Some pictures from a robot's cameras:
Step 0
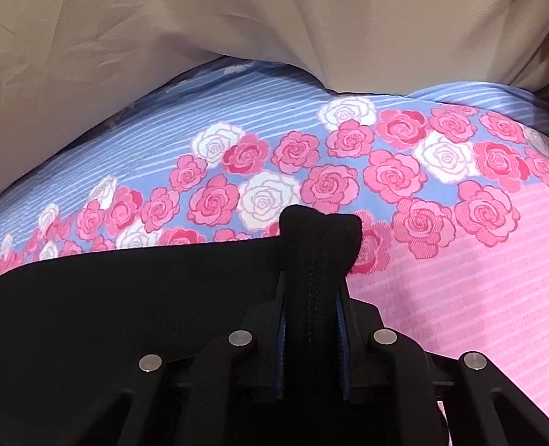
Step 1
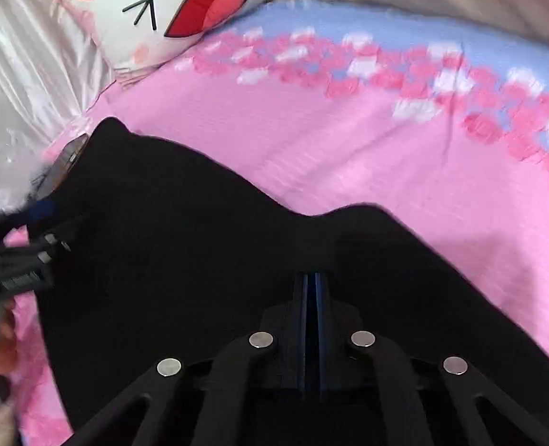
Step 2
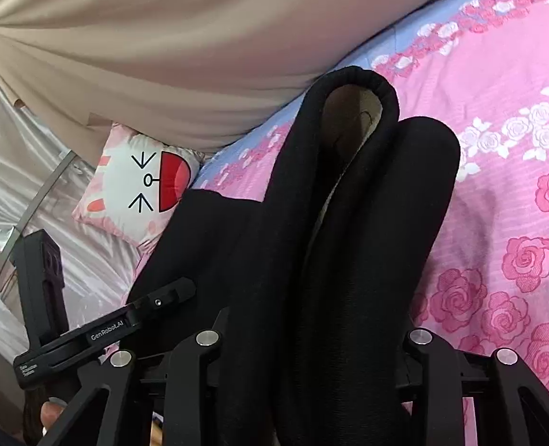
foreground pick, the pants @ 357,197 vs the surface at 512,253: pants @ 357,197
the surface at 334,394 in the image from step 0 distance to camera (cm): 9.1
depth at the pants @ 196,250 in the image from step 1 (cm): 16.3
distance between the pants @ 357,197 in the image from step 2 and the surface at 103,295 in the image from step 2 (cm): 102.5
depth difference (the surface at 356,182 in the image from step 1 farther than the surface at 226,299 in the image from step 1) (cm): 2.8
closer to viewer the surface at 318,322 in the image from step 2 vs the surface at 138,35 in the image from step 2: surface at 318,322 in the image from step 2
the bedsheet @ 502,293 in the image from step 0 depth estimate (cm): 10.3
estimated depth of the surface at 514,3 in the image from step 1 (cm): 15.5
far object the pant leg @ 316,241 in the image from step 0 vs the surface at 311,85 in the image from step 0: surface at 311,85 in the image from step 0
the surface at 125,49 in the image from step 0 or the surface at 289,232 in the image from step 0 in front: surface at 289,232 in the image from step 0
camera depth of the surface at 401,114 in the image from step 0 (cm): 17.6
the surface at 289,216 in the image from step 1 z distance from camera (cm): 15.6
